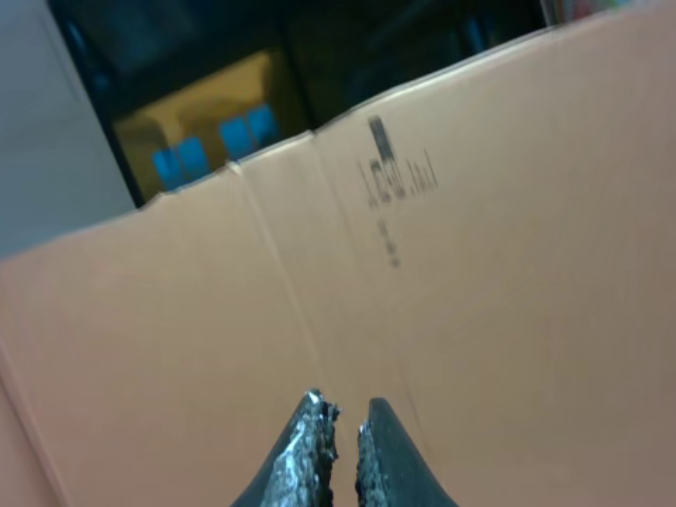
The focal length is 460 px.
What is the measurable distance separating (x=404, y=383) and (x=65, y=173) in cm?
273.0

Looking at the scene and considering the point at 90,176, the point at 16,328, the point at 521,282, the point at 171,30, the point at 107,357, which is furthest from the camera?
the point at 90,176

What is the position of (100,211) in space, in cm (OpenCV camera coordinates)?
(-140.7, -24.8, 275.6)

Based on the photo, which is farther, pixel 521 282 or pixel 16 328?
pixel 16 328

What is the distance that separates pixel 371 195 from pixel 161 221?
37.9cm

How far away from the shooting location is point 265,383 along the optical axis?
826mm

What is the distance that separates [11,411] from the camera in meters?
1.050

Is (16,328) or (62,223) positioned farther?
(62,223)

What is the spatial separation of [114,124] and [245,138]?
811 millimetres

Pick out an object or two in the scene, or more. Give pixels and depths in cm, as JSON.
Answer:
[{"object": "cardboard wall", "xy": [544, 211], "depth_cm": 64.1}]

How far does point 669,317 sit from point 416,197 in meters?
0.398

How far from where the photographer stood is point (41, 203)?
2.834 m

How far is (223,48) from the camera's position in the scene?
2431mm

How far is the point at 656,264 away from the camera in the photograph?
0.616 m

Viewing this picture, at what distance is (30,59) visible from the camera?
264.2cm

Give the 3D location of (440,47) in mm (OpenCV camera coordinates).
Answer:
(494, -997, 2177)

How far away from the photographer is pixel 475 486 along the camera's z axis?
0.759 m

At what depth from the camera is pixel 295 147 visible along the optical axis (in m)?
0.718
